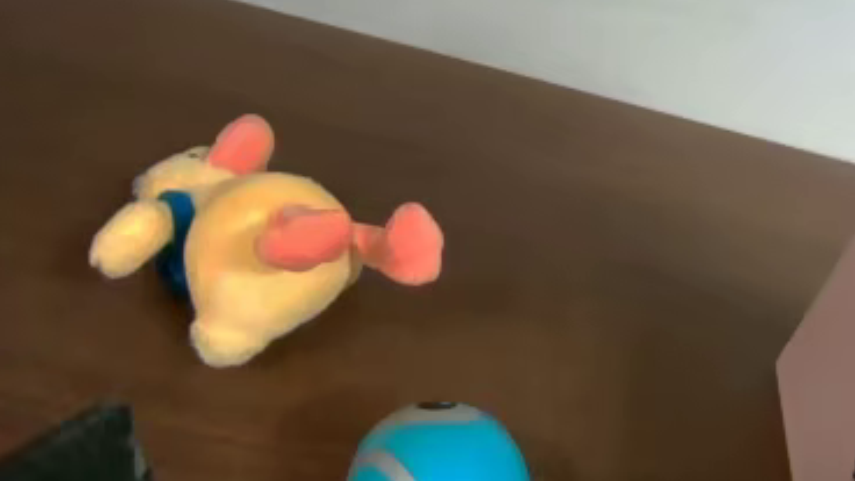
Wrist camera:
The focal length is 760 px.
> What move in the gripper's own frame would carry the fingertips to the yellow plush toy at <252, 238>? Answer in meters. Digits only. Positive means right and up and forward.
[-0.095, -0.072, 0.167]
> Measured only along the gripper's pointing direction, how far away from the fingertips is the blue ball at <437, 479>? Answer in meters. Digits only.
0.084
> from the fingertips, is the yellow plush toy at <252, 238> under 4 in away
no
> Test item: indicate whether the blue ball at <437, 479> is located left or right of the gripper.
left
